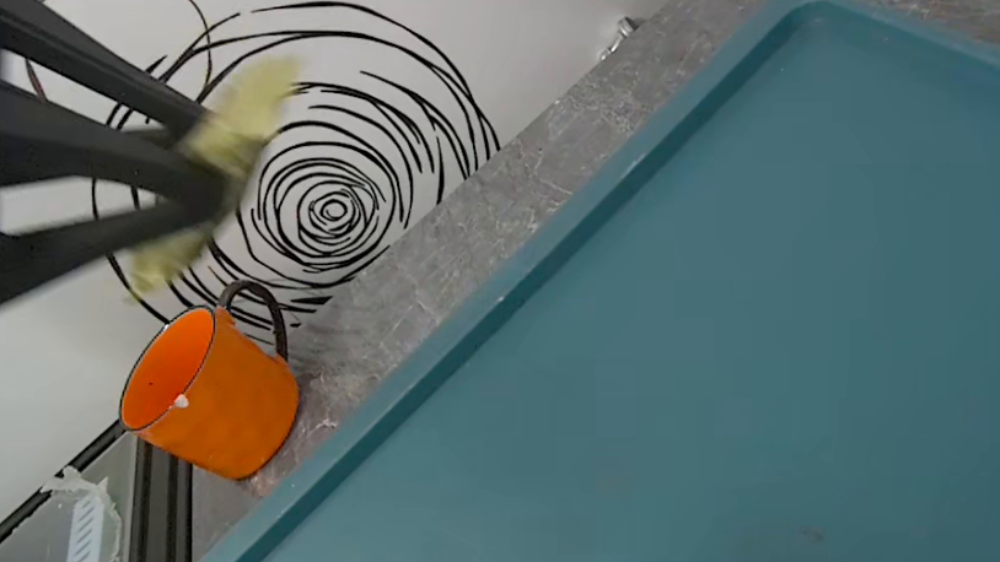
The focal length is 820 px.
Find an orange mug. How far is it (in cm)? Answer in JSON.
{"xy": [208, 395], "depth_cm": 52.9}
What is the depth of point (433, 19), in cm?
62.9
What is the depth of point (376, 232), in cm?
70.7
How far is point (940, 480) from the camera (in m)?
0.115
